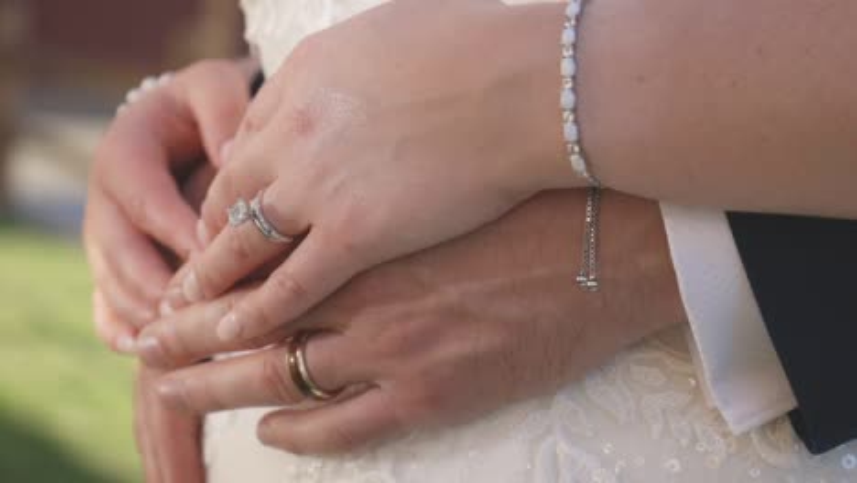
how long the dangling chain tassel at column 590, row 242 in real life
36 millimeters
